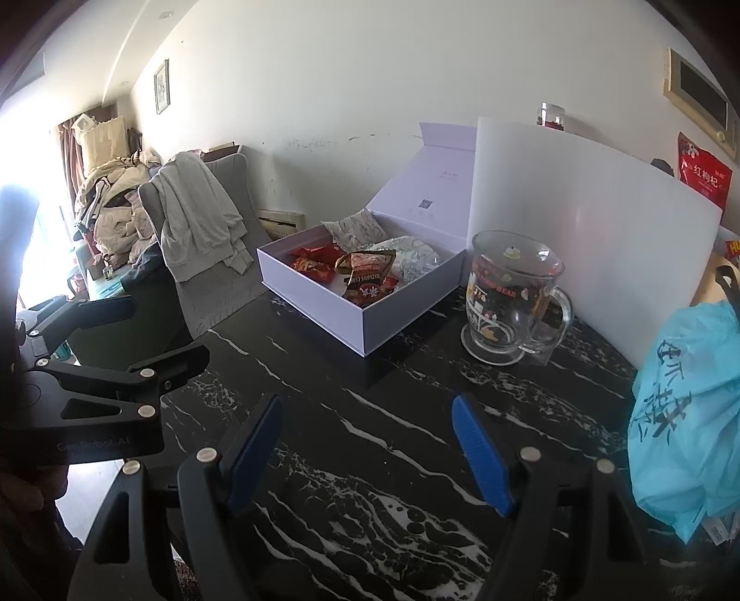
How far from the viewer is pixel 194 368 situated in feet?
0.43

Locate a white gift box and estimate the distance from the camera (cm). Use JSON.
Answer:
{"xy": [402, 315], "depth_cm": 31.3}

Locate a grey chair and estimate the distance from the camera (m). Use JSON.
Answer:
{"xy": [213, 296], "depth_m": 0.817}

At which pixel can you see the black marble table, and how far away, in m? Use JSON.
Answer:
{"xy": [370, 416], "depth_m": 0.240}

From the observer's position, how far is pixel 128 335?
737 mm

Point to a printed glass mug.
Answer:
(513, 300)

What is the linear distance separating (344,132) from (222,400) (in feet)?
2.56

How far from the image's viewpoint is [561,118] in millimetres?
351

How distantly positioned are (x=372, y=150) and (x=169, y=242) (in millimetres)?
649

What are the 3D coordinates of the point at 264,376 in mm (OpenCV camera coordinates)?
(-107, 58, 276)

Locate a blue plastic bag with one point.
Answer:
(684, 416)

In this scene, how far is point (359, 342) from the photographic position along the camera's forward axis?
0.29m

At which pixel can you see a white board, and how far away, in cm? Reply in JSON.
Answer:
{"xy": [577, 208], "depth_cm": 26.9}

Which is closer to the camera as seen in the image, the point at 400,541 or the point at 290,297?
the point at 400,541

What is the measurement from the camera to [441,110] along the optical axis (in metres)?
0.53

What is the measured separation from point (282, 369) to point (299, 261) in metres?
0.18

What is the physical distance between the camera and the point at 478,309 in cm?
25.4

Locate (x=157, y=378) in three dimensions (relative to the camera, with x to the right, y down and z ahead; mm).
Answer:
(-94, 26, 100)

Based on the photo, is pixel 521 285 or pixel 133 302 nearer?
pixel 133 302

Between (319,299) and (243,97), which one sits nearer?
(319,299)

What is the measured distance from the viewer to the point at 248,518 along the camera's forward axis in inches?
6.38

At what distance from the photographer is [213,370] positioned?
11.09 inches

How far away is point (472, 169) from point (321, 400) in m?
0.46
